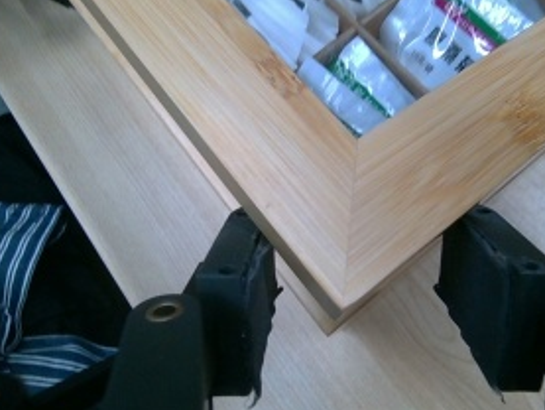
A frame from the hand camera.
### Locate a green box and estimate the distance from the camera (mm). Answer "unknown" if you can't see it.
unknown

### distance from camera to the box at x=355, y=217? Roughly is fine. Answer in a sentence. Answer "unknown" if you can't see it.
It's 81 mm away.

